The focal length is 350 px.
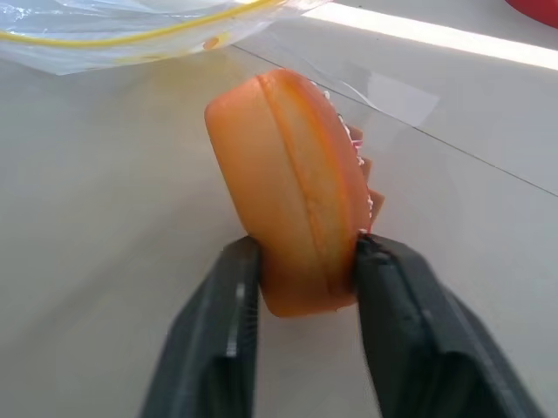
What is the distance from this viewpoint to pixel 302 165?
0.08 meters

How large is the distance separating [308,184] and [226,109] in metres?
0.03

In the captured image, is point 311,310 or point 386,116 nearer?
point 311,310

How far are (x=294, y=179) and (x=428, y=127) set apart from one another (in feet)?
0.47

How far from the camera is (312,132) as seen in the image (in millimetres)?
80

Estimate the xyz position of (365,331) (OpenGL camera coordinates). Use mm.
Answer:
(20, -28, -77)

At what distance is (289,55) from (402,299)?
0.658 feet

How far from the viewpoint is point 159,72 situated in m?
0.20

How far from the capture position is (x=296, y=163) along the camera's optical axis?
7.9 centimetres

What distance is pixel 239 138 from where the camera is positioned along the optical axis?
0.08 meters

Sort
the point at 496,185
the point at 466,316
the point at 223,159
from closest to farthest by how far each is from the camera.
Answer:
the point at 466,316 < the point at 223,159 < the point at 496,185

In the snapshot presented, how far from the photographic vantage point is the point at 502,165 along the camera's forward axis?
174mm

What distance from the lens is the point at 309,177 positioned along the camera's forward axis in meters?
0.08

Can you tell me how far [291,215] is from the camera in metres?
0.08

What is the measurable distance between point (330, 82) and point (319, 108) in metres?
0.14

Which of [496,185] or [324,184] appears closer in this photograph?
[324,184]

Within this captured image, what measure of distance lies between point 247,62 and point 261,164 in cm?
15.8

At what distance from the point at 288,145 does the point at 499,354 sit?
0.06 meters

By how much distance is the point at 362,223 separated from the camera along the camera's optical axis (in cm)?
8.6

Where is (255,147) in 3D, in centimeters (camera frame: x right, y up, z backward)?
(-0.4, 1.4, -8.2)

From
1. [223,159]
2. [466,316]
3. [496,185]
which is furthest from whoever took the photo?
[496,185]

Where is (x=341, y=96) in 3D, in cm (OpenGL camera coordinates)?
(4.0, 6.6, -20.4)

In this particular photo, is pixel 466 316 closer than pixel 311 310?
Yes
